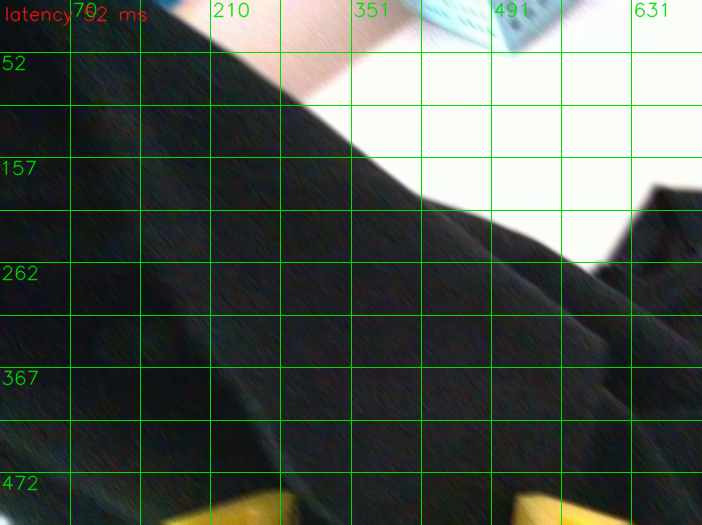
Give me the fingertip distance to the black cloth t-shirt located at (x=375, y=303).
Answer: 3.7 centimeters
